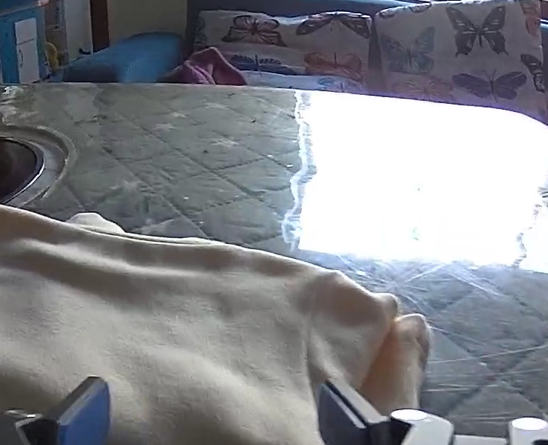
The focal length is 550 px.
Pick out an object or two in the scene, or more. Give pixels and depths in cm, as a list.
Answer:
- worktop (473,262): 32.5 cm

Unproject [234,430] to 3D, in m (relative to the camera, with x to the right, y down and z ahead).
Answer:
(-0.012, 0.068, 0.170)

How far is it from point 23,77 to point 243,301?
3167 millimetres

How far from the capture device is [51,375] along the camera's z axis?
0.607ft

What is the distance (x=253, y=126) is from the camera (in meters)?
0.531

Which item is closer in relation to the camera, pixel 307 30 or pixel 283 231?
pixel 283 231

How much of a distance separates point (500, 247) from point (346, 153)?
0.576ft

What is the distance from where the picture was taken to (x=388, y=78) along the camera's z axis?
1.783m

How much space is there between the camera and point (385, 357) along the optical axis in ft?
0.715

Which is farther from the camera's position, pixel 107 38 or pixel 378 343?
pixel 107 38

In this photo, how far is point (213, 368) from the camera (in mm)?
198

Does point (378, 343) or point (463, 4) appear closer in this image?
point (378, 343)

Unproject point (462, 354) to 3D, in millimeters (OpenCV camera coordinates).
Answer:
(91, 62, 248)

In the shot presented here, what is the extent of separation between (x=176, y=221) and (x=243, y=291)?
125 mm

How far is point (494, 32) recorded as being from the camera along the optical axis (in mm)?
1698

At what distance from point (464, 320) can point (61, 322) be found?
0.198 m

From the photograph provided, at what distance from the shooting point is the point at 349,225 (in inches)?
14.16

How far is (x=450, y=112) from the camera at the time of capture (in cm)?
62.1
